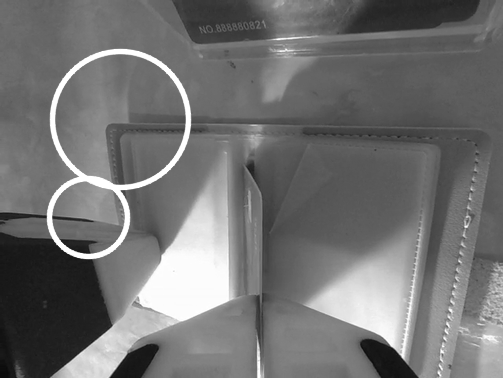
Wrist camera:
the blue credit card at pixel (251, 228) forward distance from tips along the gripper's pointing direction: 0.035 m
